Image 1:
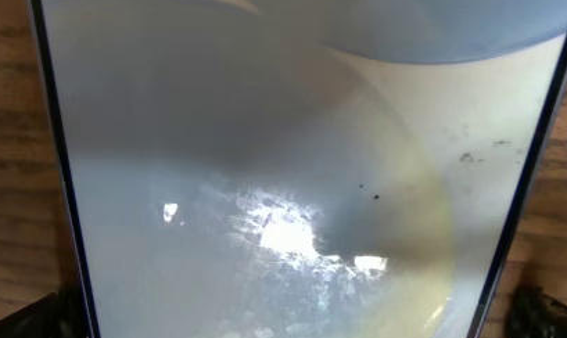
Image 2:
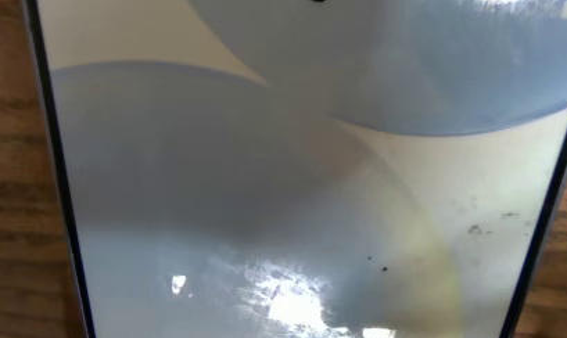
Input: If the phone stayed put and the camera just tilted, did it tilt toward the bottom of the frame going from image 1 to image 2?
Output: no
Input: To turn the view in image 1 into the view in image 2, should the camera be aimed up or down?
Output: up
